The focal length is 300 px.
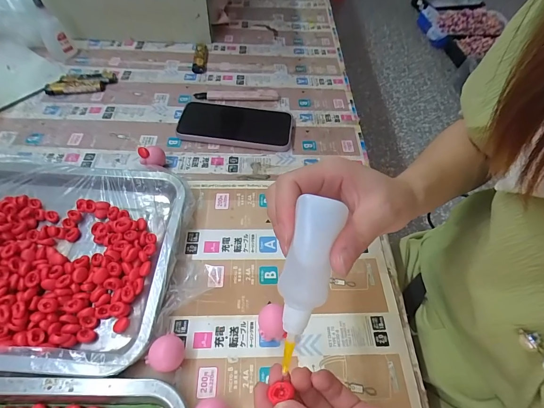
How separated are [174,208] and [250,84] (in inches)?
11.27

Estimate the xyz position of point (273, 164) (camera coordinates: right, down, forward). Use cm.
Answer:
(0.2, -5.4, 40.9)

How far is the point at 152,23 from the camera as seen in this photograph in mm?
542

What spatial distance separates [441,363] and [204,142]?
1.237 ft

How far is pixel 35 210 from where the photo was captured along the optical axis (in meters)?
0.341

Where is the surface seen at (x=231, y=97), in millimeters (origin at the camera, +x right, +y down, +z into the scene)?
(-64, -169, 474)

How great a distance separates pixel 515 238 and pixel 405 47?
232.9 centimetres

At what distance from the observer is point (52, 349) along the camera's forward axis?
0.252 m

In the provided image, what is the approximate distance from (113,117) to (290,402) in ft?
1.460

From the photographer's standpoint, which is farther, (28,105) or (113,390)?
(28,105)

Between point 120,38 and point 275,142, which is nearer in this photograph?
point 275,142

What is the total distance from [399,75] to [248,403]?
6.857 feet

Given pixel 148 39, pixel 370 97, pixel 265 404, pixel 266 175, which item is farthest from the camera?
pixel 370 97

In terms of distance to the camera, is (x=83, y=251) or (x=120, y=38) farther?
(x=120, y=38)

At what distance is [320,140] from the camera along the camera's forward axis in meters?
0.437

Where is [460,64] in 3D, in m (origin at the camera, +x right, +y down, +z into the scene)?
(1.143, -0.848, 1.821)

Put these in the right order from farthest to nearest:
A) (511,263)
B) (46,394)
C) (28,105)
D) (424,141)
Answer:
(424,141)
(28,105)
(46,394)
(511,263)

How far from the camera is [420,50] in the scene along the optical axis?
2.086m

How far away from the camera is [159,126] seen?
1.448ft

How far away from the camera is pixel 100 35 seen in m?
0.573

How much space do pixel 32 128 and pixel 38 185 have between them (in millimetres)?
125

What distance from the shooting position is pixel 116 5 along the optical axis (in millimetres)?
512

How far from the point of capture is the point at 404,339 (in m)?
0.286
